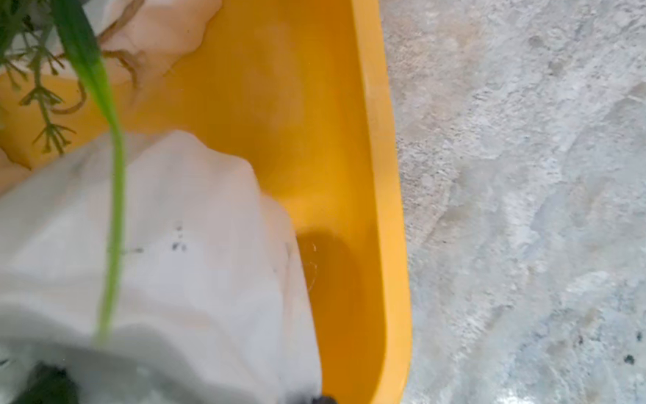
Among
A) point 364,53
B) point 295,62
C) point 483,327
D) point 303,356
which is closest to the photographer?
point 303,356

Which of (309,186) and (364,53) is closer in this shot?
(364,53)

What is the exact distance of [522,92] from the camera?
0.674ft

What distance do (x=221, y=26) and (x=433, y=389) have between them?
17.0 centimetres

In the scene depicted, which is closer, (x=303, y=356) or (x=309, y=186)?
(x=303, y=356)

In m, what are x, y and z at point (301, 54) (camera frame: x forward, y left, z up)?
(0.197, 0.010, 0.057)

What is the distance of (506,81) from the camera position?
205 mm

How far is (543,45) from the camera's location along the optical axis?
0.202 metres

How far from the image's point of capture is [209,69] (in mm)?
200

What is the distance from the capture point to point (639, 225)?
0.215m

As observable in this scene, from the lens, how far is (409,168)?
0.691ft

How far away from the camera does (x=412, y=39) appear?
20.2 centimetres

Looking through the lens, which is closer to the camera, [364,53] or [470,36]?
[364,53]

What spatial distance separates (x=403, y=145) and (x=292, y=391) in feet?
0.441

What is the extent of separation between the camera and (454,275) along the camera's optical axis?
219 mm

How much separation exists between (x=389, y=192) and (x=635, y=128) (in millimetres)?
132

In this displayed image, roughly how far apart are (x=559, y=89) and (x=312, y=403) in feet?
0.548

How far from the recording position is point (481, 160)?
210 mm

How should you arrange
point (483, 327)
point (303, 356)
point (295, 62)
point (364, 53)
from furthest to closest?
point (483, 327)
point (295, 62)
point (364, 53)
point (303, 356)

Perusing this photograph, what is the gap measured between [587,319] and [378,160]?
0.139m

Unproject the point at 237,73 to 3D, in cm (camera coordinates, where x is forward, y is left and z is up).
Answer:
(20.1, 3.7, 5.0)

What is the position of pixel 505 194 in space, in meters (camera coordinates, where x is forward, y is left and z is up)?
(0.213, -0.076, 0.004)

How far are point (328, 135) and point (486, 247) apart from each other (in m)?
0.081
